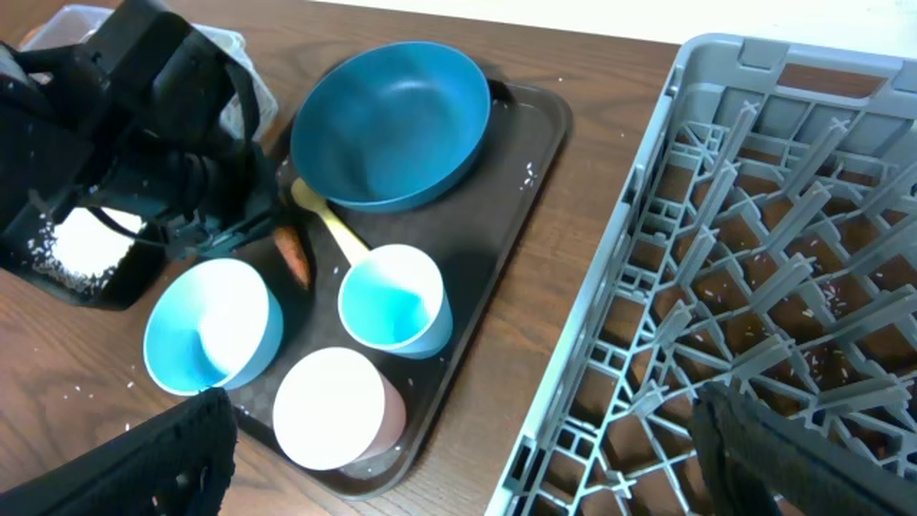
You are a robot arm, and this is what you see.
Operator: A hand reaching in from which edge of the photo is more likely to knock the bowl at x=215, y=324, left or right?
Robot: left
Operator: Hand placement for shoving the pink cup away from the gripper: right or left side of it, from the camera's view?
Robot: right
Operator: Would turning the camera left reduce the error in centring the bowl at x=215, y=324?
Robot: yes
